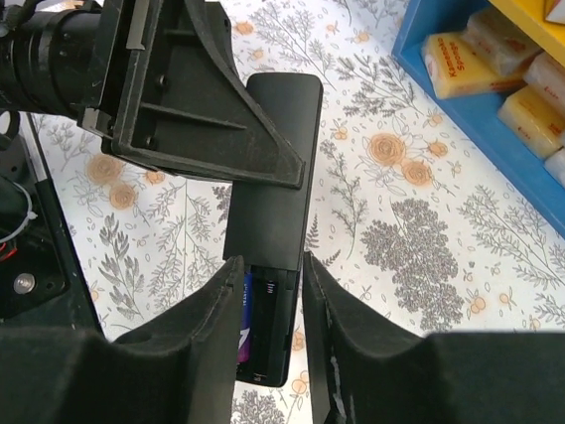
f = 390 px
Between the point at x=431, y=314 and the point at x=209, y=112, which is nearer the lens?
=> The point at x=209, y=112
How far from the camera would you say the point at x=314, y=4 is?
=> Around 49.7 cm
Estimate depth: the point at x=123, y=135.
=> Around 17.2 cm
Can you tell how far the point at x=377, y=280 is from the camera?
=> Around 37.2 cm
